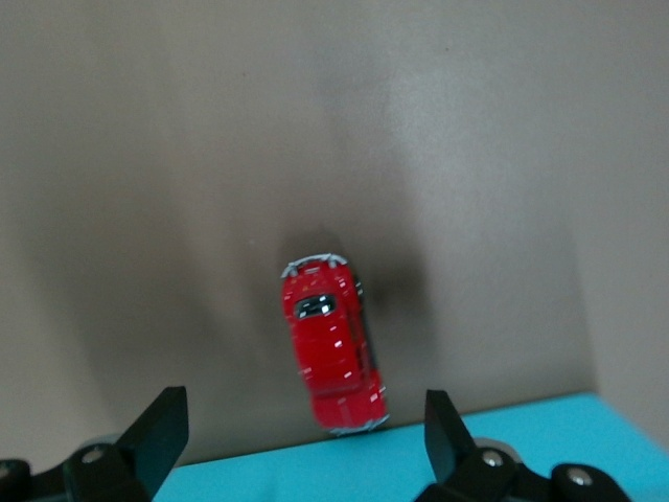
Which side of the blue box @ <418, 466> are the jaws on in the picture, left or right?

left

Going from the blue box @ <418, 466> to the red beetle toy @ <332, 345>, what are the camera-frame left/right, up/down and forward/back distances? In cm, please.

4.8 to the left; 6.9 up; 0.3 back

